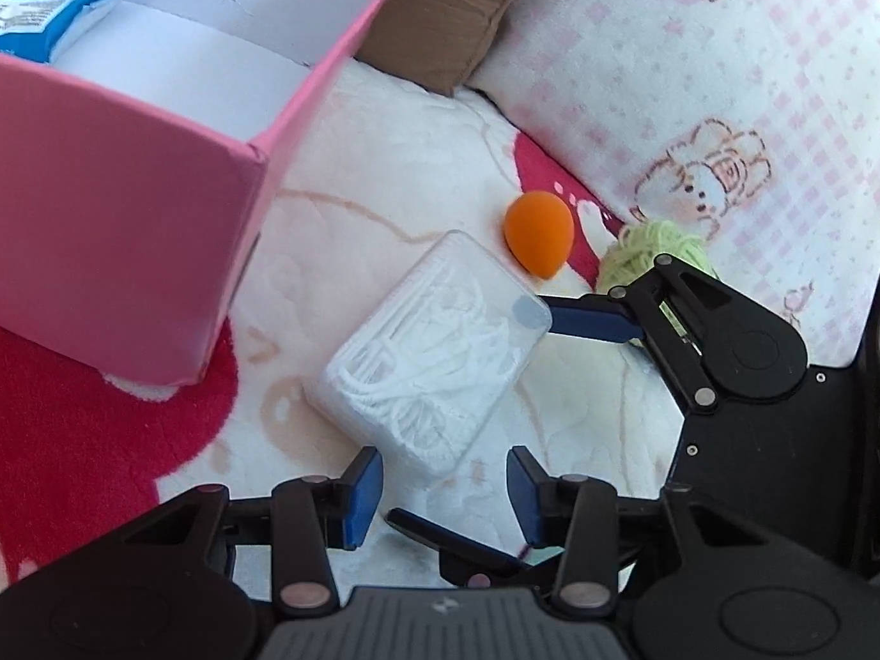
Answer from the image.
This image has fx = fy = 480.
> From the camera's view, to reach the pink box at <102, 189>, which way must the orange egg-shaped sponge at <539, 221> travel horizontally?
Left
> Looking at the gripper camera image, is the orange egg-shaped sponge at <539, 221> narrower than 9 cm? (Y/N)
Y
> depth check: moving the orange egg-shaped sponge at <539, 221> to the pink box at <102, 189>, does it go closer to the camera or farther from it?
Closer
